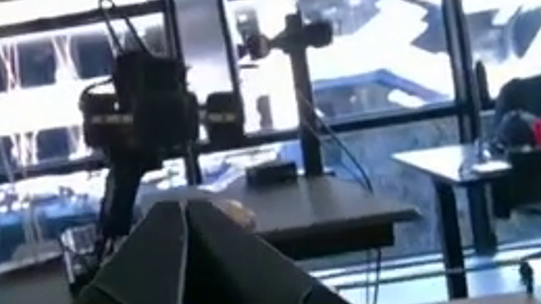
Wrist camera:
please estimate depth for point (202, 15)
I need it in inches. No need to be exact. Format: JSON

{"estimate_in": 56}

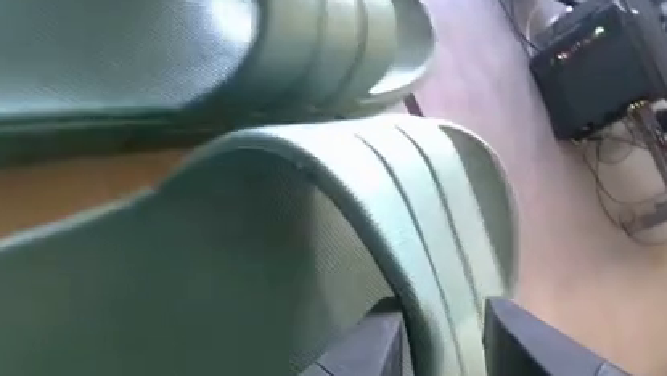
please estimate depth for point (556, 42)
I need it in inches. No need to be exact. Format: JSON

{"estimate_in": 98}

